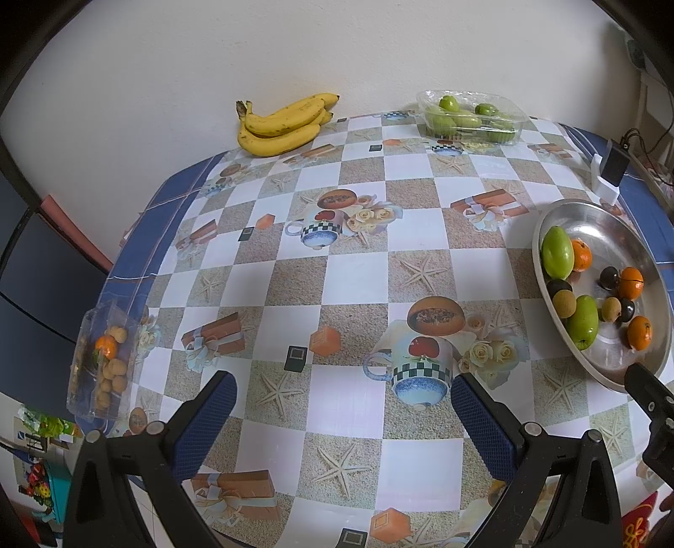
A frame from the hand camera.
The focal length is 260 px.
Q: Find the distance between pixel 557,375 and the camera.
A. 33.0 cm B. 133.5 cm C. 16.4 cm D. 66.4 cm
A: C
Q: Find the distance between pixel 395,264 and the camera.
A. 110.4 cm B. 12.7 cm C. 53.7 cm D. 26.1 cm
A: D
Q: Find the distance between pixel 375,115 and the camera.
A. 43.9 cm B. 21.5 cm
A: A
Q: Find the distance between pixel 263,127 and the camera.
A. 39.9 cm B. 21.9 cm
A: A
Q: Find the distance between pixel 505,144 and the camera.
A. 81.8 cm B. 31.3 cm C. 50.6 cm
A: B
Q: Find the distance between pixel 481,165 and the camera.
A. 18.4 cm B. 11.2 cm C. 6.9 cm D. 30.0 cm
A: D
